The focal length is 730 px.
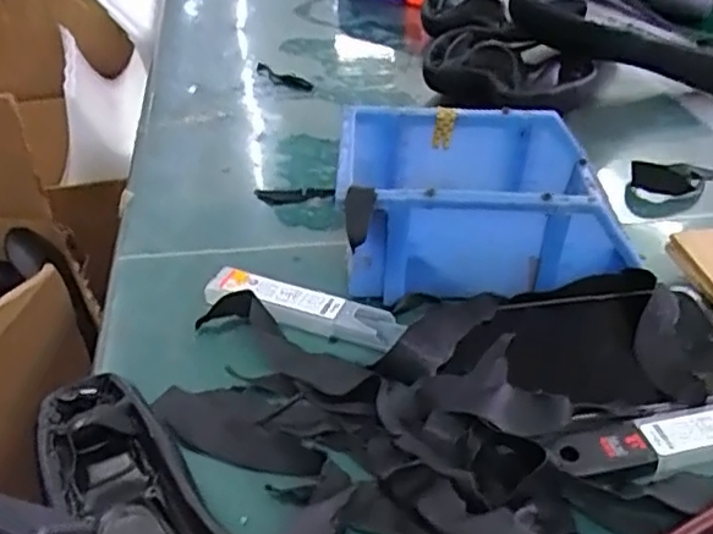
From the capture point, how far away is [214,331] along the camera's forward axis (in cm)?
40.9

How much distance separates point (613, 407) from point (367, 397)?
4.74 inches

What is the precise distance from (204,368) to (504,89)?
0.381 m

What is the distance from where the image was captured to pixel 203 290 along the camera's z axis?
16.91 inches

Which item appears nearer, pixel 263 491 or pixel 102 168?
pixel 263 491

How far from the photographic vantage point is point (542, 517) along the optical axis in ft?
1.013

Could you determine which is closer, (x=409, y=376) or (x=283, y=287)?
(x=409, y=376)

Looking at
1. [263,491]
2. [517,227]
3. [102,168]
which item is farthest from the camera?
[102,168]

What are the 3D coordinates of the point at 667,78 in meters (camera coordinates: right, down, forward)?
(0.300, -0.182, 0.700)

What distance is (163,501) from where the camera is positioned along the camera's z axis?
27.8 cm

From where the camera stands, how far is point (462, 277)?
1.403 ft

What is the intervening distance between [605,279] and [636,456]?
0.109m

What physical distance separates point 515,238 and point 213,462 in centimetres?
20.3

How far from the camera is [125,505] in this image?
27.8 centimetres

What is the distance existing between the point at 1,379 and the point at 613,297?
57.4 cm

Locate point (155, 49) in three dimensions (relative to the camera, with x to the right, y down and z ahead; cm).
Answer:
(-22.7, -24.6, 83.0)

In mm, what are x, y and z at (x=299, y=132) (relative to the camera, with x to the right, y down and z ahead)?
(-51, -119, 644)

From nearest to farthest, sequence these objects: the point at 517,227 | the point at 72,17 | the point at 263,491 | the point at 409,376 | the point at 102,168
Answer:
the point at 263,491, the point at 409,376, the point at 517,227, the point at 102,168, the point at 72,17

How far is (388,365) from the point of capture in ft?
1.206

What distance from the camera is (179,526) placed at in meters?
0.272

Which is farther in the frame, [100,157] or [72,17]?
[72,17]

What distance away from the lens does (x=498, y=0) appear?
0.792m

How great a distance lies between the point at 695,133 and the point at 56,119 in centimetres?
87.2
